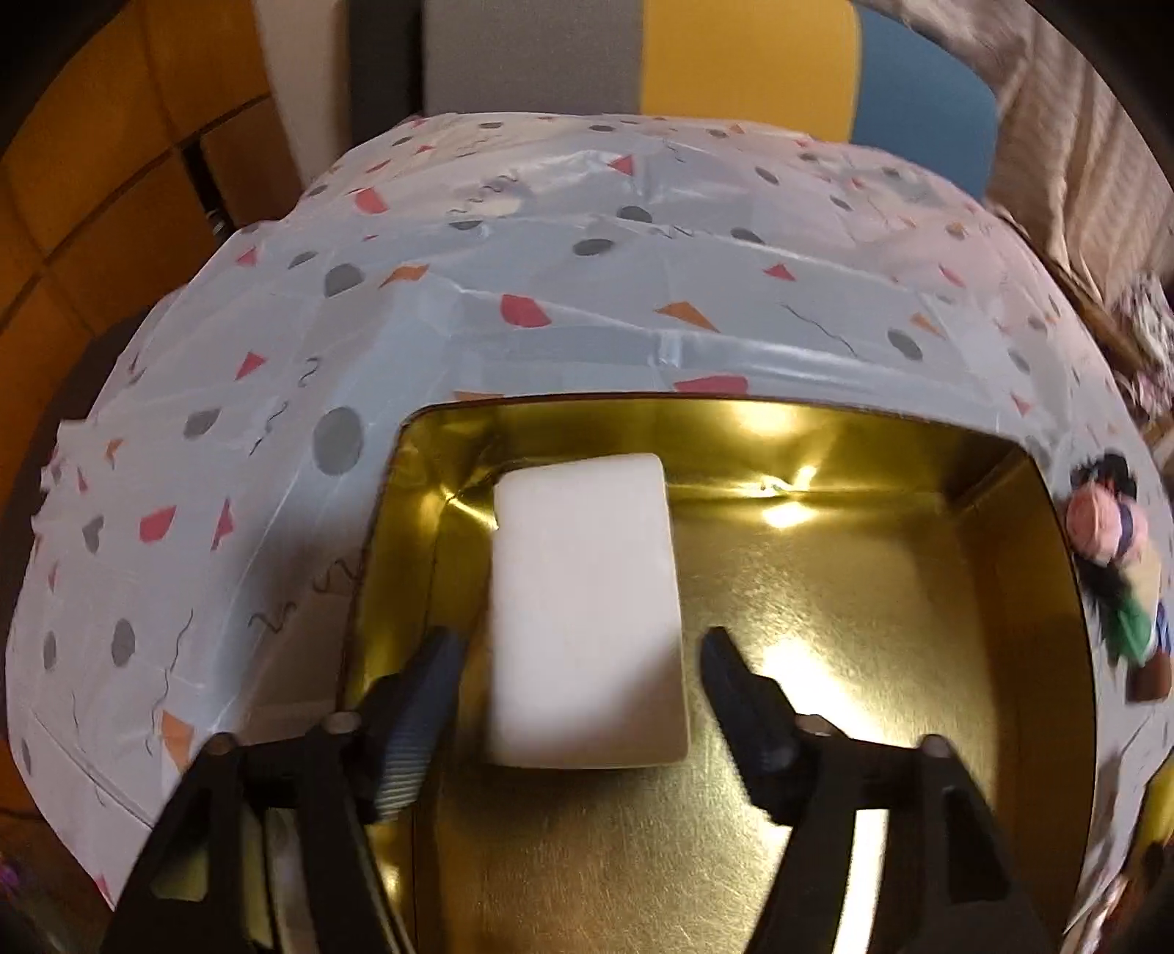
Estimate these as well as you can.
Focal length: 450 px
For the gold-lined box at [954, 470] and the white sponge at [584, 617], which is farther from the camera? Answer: the gold-lined box
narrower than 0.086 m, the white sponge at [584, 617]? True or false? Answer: true
